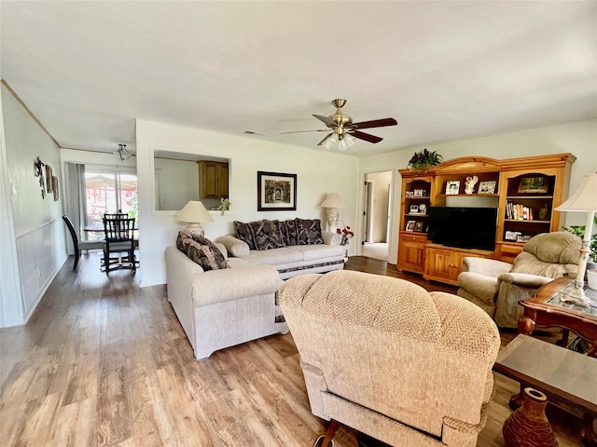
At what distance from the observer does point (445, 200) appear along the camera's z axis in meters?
4.86

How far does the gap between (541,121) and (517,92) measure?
1.39 m

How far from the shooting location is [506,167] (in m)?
3.82

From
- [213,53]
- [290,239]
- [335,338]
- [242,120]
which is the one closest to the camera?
[335,338]

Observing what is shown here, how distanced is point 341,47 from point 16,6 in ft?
6.47

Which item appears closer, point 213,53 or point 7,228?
point 213,53

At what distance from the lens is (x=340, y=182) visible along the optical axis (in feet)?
20.3

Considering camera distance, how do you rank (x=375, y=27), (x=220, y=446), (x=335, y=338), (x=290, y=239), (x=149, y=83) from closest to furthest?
(x=335, y=338)
(x=220, y=446)
(x=375, y=27)
(x=149, y=83)
(x=290, y=239)

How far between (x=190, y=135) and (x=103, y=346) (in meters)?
3.02

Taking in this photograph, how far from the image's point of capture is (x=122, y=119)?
3.75m

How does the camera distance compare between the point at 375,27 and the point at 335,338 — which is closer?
the point at 335,338

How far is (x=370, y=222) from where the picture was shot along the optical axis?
8.73m

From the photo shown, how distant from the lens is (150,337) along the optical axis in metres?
2.52

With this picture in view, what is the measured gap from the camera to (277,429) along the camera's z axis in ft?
5.01

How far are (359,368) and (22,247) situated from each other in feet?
12.4

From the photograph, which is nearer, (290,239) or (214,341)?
(214,341)

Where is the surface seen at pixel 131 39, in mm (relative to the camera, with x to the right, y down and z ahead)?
(-1147, -1269, 1854)

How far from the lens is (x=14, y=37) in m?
1.84

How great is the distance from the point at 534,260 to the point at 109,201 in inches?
325

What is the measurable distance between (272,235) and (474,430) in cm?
388

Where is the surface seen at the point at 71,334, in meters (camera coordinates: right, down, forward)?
(-2.15, 1.05, 2.54)

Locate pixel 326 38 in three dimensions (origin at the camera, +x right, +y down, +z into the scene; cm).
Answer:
(19, -125, 182)

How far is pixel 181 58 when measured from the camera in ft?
6.84
